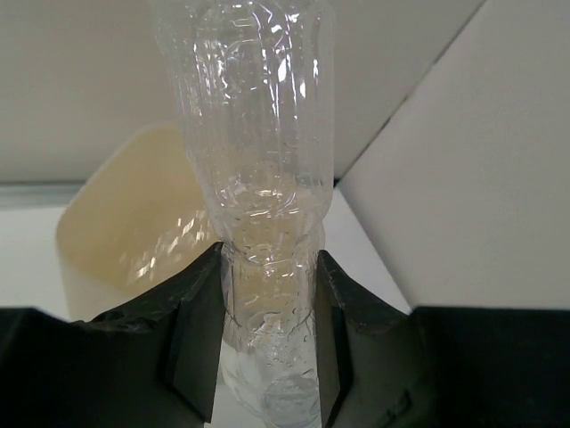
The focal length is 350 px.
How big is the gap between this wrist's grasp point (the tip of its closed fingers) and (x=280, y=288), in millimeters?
14

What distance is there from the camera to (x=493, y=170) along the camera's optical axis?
2.001 feet

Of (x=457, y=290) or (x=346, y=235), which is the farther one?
(x=346, y=235)

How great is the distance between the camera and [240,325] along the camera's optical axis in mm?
146

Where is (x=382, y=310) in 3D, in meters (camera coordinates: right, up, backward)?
(0.023, -0.022, -0.082)

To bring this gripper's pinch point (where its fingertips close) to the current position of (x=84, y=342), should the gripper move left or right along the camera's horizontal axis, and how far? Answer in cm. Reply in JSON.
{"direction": "left", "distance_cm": 2.0}

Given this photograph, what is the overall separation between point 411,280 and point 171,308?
2.490 feet

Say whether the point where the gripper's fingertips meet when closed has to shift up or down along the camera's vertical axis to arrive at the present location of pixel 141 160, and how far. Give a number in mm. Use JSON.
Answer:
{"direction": "up", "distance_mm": 75}

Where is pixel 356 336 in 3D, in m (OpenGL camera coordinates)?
(0.011, -0.019, -0.055)

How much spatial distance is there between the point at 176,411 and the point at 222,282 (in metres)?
0.054

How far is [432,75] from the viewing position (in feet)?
2.262

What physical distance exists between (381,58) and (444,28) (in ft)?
0.415

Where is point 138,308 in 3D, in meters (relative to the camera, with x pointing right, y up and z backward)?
(-0.034, -0.021, -0.082)

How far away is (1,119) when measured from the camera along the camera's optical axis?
0.443 m

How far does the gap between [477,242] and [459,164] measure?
5.87 inches

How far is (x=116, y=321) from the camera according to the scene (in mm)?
70

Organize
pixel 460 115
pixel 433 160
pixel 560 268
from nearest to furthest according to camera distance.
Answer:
pixel 560 268 < pixel 460 115 < pixel 433 160

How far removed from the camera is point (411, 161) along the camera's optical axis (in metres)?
0.744

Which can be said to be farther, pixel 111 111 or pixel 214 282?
pixel 111 111

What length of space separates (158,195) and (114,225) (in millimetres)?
68

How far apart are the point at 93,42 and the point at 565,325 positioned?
0.507 meters

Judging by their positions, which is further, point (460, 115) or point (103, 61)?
point (460, 115)

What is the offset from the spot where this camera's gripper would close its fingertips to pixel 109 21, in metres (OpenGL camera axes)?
(-0.197, 0.243, -0.251)

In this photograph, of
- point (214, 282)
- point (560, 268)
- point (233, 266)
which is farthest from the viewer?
point (560, 268)

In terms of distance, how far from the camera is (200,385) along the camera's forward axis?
9.9 centimetres

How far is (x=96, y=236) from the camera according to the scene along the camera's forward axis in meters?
0.318

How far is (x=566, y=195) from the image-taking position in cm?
52.6
